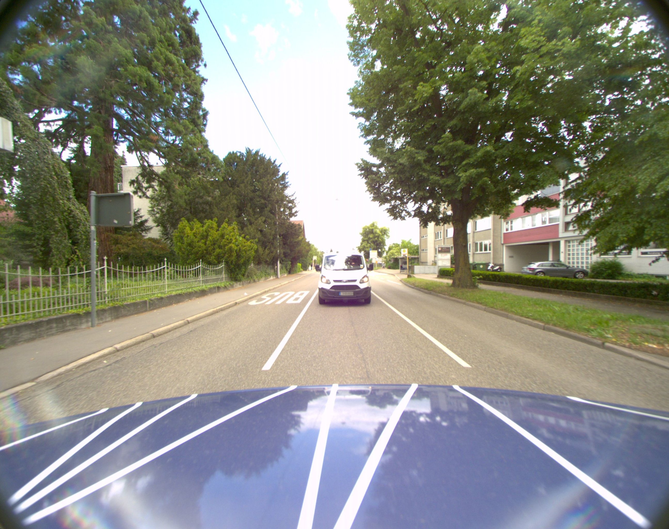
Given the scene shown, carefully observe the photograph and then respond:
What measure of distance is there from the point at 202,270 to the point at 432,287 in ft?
38.9

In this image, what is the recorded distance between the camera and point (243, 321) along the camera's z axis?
7253mm

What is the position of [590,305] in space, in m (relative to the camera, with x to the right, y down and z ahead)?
(9.10, 1.36, 8.40)

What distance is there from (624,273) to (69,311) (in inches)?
1211

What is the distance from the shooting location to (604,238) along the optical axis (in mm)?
6921

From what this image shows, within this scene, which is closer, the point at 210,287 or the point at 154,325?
the point at 154,325

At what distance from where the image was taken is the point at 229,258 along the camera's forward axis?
13.2 meters

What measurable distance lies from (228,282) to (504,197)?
1487 cm

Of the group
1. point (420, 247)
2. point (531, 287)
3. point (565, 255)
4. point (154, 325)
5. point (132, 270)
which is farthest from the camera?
point (420, 247)

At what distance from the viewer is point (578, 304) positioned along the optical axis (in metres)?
8.61

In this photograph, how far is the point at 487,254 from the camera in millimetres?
32998

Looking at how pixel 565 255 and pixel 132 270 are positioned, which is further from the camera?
pixel 565 255

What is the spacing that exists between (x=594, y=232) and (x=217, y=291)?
15.5 meters

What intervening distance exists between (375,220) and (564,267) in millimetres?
55918

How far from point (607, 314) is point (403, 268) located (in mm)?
28059

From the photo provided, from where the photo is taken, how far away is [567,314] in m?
6.18

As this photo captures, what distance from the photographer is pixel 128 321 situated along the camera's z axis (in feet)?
22.2

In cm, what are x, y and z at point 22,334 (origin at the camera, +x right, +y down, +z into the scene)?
(-604, 130, 452)

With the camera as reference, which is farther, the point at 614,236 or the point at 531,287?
the point at 531,287

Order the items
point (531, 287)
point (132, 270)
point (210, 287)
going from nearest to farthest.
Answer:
point (210, 287), point (531, 287), point (132, 270)

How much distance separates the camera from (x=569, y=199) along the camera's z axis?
9.16m

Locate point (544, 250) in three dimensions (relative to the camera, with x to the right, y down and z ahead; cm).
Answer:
(2716, -220, 3056)

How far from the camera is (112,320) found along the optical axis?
20.8 feet
